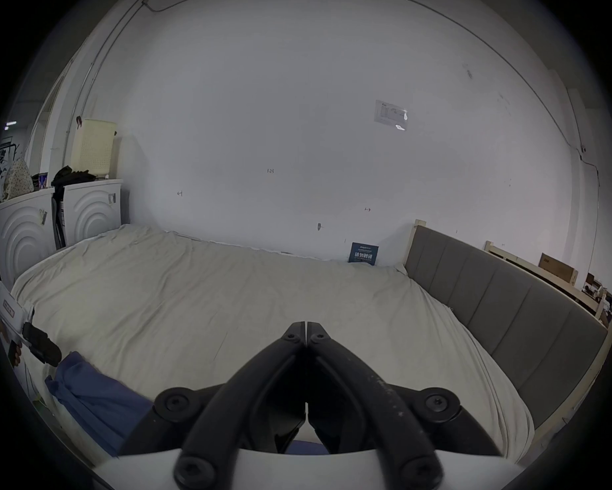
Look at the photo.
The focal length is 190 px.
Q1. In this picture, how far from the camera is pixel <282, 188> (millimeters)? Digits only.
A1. 1059

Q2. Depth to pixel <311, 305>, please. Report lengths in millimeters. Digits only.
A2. 608

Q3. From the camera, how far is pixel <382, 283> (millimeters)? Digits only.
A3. 832

